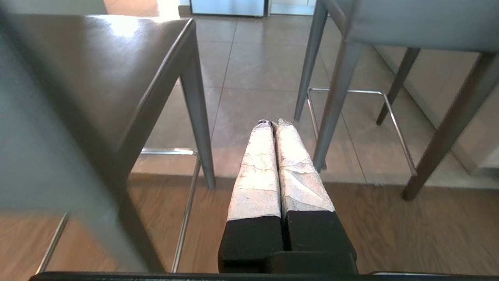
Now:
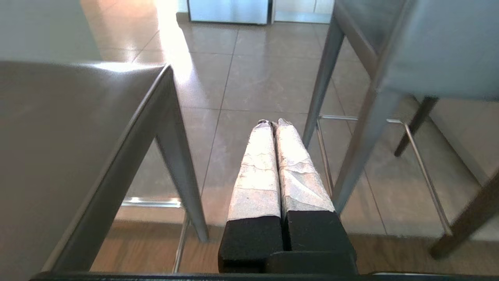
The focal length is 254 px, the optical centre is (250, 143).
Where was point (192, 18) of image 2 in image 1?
[194, 11]
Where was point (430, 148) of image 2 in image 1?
[407, 119]
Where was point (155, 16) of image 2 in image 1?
[157, 10]
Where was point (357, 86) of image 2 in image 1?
hidden
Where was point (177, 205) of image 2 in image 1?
[191, 152]
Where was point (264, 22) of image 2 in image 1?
[261, 14]
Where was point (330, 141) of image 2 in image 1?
[319, 113]
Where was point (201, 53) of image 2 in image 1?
[203, 41]
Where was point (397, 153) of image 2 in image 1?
[378, 122]
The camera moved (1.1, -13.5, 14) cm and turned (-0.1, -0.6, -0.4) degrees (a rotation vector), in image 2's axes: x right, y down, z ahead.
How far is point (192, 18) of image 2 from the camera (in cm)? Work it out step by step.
Match in image 1: (194, 11)
Lens distortion: small
With the camera's turn undone = (194, 11) rotated by (0.1, 0.6, 0.4) degrees = (198, 10)
Disparity in y = 10 - 18 = -8 px, too small to triangulate
Estimated depth ~ 196.9 cm
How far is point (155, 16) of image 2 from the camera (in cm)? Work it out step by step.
Match in image 1: (157, 10)
Lens distortion: small
With the camera's turn undone = (157, 10) rotated by (0.1, 0.6, 0.4) degrees = (161, 9)
Disparity in y = 9 - 16 = -7 px, too small to triangulate
Estimated depth ~ 206.3 cm
